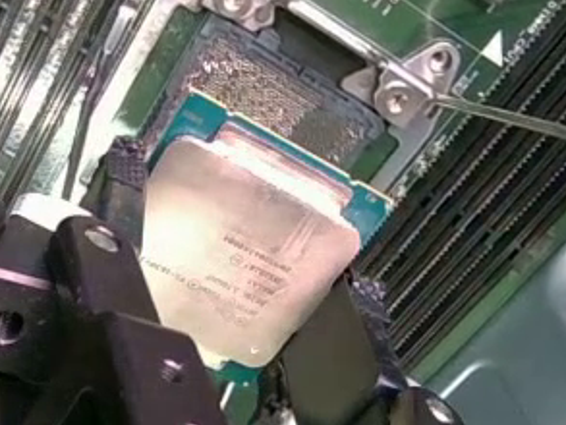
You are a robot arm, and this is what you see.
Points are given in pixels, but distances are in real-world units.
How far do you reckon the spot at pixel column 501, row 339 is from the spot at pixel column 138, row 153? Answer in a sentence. I get 5.2in.
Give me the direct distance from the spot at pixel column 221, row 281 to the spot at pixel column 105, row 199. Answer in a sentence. The distance is about 1.3in.
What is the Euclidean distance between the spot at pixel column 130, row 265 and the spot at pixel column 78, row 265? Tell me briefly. 0.4in
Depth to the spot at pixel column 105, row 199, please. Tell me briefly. Close to 4.9in.
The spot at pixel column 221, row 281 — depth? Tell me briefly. Approximately 5.8in.
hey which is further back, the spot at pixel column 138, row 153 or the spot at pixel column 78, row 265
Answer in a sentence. It's the spot at pixel column 138, row 153.
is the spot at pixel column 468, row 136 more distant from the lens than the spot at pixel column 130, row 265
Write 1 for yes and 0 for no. 1
